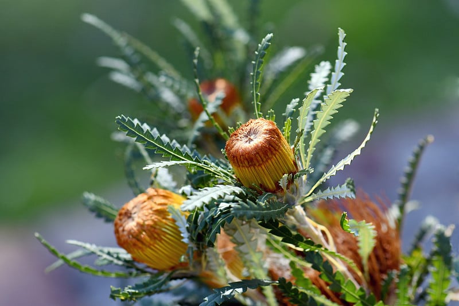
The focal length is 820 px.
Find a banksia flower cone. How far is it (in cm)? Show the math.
Pixel: (350, 246)
Edges: (271, 273), (397, 232)
Size in the image = √((397 - 271)² + (273 - 232)²) = 133 px
Physical size ≈ 8.7 cm
Distance = focal length × physical size / size in the image = 820 × 8.7 / 133 = 53.6 cm
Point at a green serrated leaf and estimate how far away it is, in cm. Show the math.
Pixel: (170, 148)
Edges: (116, 119), (233, 180)
Size in the image = √((233 - 116)² + (180 - 119)²) = 132 px
Physical size ≈ 6.8 cm
Distance = focal length × physical size / size in the image = 820 × 6.8 / 132 = 42.2 cm
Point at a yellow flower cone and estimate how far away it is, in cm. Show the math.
Pixel: (151, 229)
Edges: (140, 194), (164, 270)
Size in the image = √((164 - 140)² + (270 - 194)²) = 80 px
Physical size ≈ 4.5 cm
Distance = focal length × physical size / size in the image = 820 × 4.5 / 80 = 46.1 cm
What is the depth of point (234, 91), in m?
0.617
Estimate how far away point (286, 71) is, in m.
0.619
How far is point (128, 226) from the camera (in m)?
0.460
